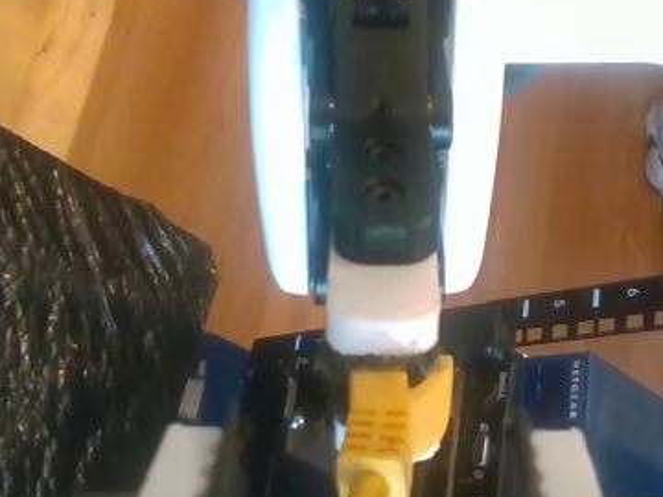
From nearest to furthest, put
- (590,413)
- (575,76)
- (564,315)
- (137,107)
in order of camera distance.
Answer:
(590,413) → (564,315) → (137,107) → (575,76)

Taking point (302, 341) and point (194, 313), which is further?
point (302, 341)

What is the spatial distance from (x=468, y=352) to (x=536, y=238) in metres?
1.94

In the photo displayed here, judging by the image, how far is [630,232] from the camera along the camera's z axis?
2843mm

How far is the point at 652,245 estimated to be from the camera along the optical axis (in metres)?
2.92

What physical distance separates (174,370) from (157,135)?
1.24 meters

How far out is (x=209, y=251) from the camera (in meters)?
0.69

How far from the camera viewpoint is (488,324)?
62.3cm

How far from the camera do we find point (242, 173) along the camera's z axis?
198.5cm

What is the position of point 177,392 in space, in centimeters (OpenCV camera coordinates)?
(-8.9, 8.4, 66.4)

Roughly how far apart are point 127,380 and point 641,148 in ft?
8.30

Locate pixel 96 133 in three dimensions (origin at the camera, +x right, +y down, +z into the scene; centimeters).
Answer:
(-36.6, -18.0, 177.0)

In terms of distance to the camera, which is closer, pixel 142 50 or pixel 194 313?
pixel 194 313

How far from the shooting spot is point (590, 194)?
272.2 centimetres

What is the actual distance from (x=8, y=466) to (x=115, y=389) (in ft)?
0.24

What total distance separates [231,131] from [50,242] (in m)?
1.39

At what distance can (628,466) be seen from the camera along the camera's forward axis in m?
0.58

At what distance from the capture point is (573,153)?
2.69m

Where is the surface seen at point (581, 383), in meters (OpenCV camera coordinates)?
(0.128, 0.070, 0.576)

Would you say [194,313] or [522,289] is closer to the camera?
[194,313]

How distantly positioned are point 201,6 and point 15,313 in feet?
4.78

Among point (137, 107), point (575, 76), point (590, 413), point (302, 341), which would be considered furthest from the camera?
point (575, 76)

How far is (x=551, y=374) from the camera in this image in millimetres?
589
